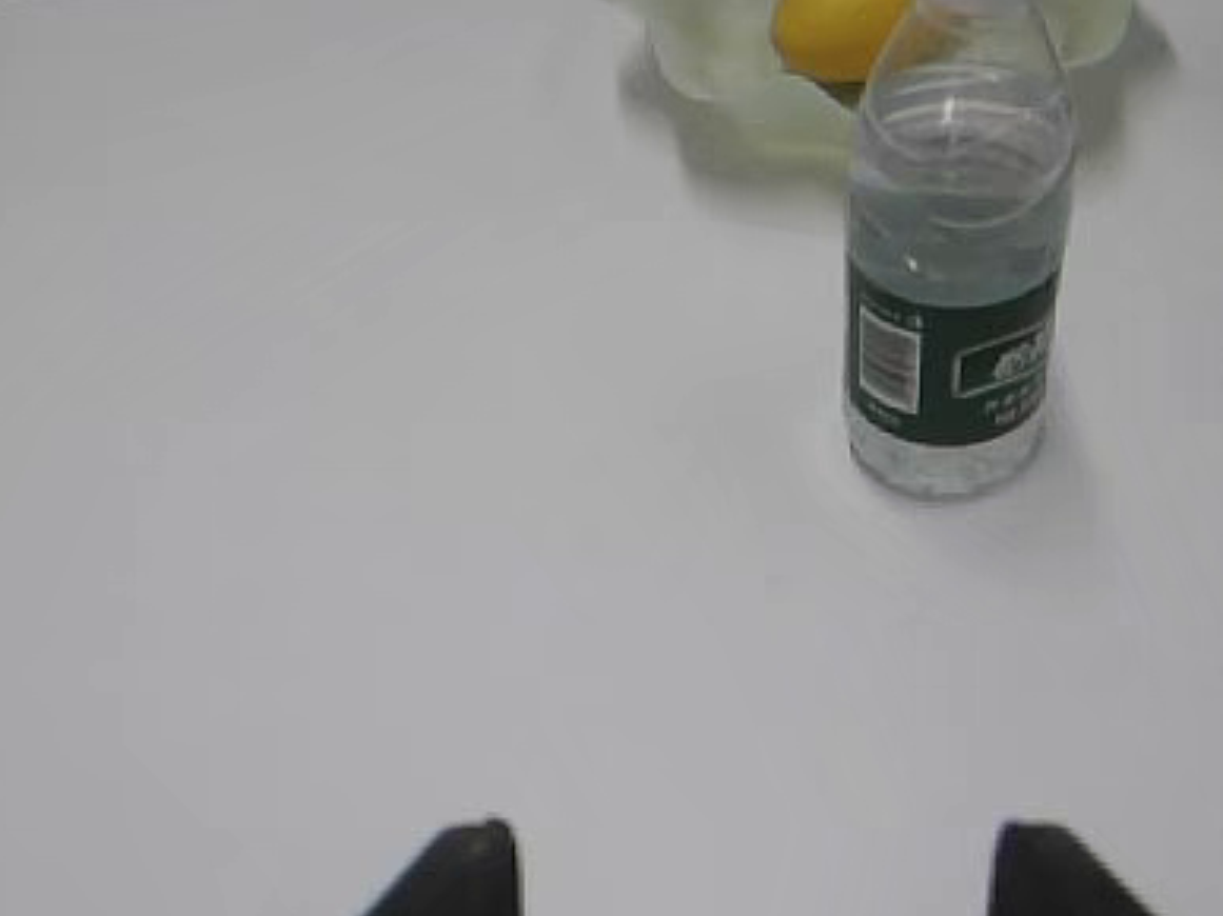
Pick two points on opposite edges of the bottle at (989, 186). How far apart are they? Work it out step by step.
Physical size ≈ 5.4 cm
Endpoints: (850, 172), (1070, 195)
Size in pixels = sqrt((1070 - 850)^2 + (195 - 172)^2) = 221 px
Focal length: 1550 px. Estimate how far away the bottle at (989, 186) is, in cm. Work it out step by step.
Depth = focal length * physical size / size in pixels = 1550 * 5.4 / 221 = 37.9 cm
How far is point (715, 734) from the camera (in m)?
0.408
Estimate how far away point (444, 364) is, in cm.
50.9
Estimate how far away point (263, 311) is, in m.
0.533
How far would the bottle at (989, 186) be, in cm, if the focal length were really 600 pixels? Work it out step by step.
Depth = focal length * physical size / size in pixels = 600 * 5.4 / 221 = 14.7 cm
